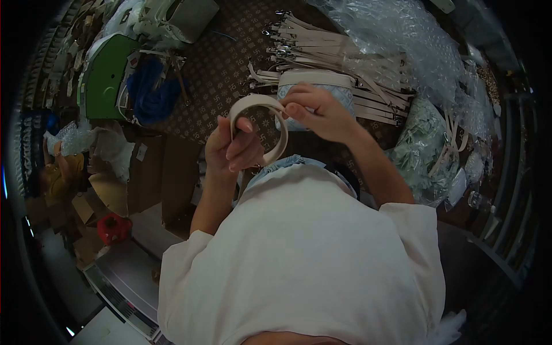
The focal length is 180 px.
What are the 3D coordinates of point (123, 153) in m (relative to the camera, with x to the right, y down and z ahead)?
(-1.176, -0.149, 0.983)

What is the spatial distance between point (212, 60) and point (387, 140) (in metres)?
0.652

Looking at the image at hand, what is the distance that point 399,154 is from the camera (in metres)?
0.424

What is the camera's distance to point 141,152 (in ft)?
2.390

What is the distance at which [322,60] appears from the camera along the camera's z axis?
1.387ft

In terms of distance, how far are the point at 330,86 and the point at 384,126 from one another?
0.755 ft

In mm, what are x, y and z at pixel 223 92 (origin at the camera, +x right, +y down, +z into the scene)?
(-172, -267, 527)

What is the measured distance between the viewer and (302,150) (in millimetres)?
519

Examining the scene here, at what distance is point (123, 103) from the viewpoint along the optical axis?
0.534 meters

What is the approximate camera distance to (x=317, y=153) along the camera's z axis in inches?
20.28

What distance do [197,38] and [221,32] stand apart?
10.5cm

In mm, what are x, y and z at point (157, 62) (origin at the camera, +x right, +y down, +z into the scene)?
(-483, -453, 496)

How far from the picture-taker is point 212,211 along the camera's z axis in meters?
0.298

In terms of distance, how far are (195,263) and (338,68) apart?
54.7 cm

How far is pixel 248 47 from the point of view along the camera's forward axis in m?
0.481

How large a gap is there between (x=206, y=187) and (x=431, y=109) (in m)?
0.659

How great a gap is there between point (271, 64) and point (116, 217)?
2458mm

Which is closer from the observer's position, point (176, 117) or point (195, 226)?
point (195, 226)

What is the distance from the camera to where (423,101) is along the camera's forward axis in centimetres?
37.8
